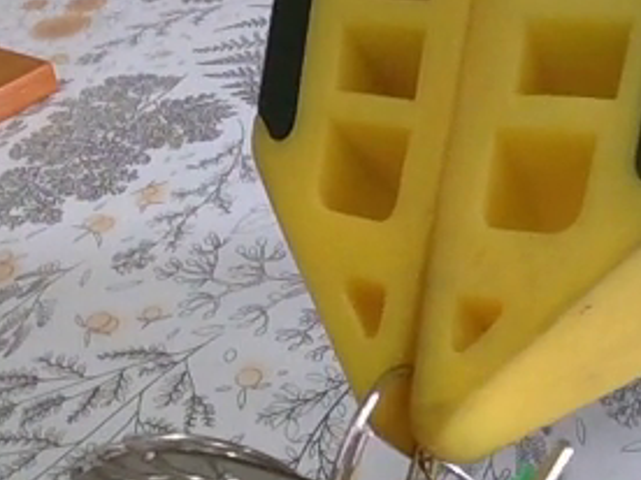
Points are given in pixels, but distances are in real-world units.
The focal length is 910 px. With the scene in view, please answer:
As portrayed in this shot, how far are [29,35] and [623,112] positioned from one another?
1.847 ft

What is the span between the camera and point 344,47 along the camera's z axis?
0.103 metres

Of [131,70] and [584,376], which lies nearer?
[584,376]

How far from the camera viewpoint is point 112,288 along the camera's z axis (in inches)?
14.34

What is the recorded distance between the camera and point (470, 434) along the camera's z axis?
0.311 ft

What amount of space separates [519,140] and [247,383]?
9.29 inches

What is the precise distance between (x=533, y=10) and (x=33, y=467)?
25.0 centimetres

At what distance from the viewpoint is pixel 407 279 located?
0.313 feet

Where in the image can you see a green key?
(528, 474)

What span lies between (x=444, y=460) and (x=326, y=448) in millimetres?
196

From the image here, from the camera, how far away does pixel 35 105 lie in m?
0.506

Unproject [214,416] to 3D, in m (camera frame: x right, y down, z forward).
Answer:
(-0.035, 0.058, 0.304)

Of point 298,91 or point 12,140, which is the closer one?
point 298,91

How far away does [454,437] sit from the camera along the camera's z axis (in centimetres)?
9.4

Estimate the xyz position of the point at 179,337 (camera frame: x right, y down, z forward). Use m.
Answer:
(-0.052, 0.036, 0.337)

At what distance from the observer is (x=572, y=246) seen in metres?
0.086

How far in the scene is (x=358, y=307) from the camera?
99 mm

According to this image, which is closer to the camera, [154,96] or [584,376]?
[584,376]
